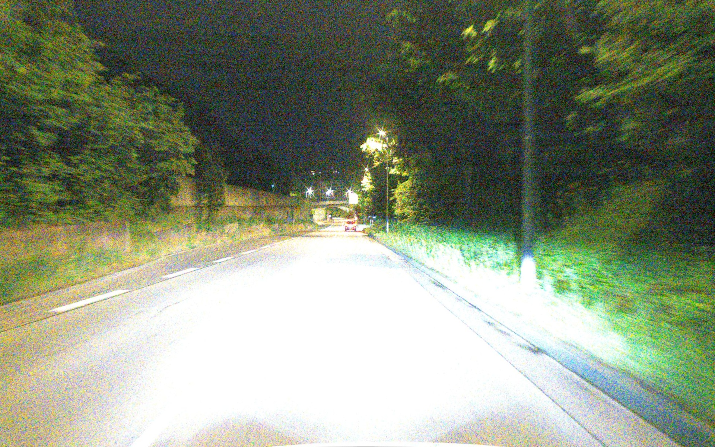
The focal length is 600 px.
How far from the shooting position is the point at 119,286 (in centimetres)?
1383

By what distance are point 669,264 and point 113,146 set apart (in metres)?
17.1

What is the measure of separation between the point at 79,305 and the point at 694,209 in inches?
411

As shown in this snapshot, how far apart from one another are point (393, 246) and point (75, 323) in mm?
25310

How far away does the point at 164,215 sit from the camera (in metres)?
33.2

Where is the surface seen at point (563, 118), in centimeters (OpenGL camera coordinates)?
(550, 264, -1649)

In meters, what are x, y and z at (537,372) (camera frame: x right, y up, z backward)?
(1.83, -1.52, -6.29)

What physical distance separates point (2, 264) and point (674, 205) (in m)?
13.4

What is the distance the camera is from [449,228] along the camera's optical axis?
2971 centimetres

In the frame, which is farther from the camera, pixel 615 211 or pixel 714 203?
pixel 615 211

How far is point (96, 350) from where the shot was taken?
7.01m

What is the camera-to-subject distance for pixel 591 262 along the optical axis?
446 inches

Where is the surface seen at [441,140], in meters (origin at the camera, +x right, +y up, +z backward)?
(3.83, 3.71, -29.47)

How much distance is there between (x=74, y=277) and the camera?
13.3 meters

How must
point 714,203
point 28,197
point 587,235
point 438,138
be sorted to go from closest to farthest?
point 714,203, point 587,235, point 28,197, point 438,138

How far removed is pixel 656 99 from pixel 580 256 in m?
3.13

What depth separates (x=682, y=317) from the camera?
7.03 metres

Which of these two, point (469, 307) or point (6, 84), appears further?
point (6, 84)

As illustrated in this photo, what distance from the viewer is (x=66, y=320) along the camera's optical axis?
30.2 ft

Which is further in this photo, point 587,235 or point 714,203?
point 587,235

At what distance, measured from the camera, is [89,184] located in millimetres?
19426

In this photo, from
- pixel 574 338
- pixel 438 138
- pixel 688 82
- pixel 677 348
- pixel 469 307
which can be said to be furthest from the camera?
pixel 438 138

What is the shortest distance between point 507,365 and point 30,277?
896cm
